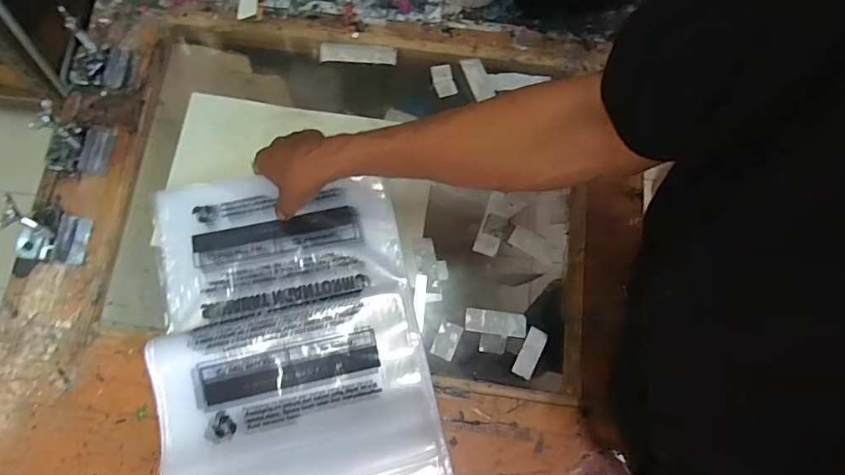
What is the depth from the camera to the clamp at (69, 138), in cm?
58.4
